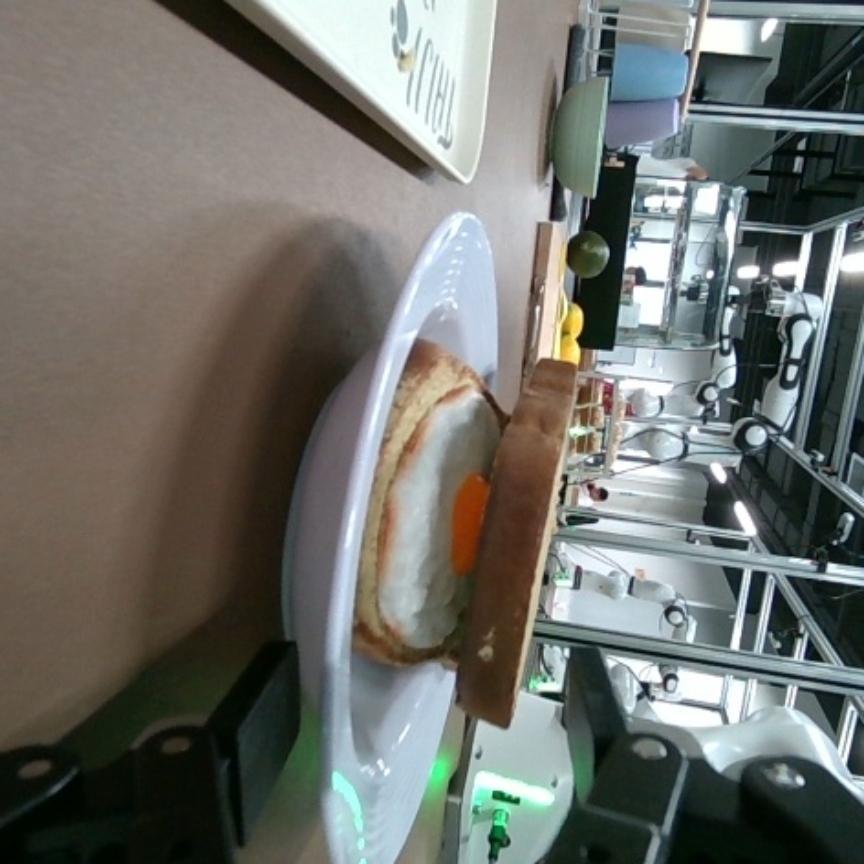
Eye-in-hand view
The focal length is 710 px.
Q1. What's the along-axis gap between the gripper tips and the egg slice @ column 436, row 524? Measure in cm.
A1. The egg slice @ column 436, row 524: 6.3 centimeters.

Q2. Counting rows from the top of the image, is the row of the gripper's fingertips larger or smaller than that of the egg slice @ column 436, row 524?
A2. The row number is larger for the gripper's fingertips.

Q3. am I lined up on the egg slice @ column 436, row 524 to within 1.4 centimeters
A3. No.

